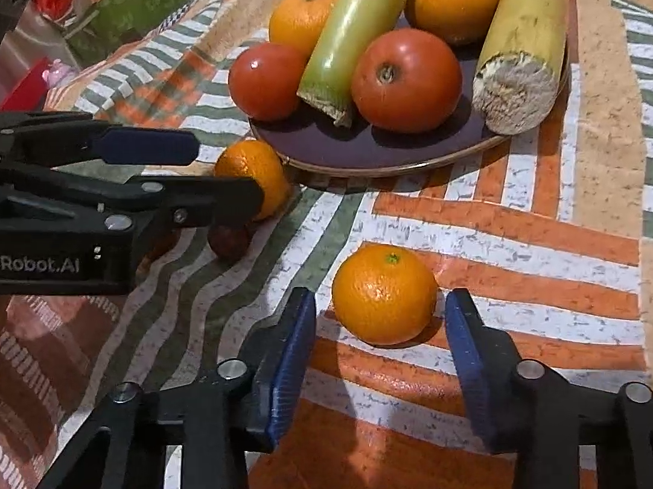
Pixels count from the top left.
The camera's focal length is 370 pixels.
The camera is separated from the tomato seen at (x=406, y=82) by 14.7 centimeters.
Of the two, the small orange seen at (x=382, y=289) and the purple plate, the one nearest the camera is the small orange.
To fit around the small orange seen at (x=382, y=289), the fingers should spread 3.4 centimeters.
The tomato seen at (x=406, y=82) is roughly 4.7 centimeters across.
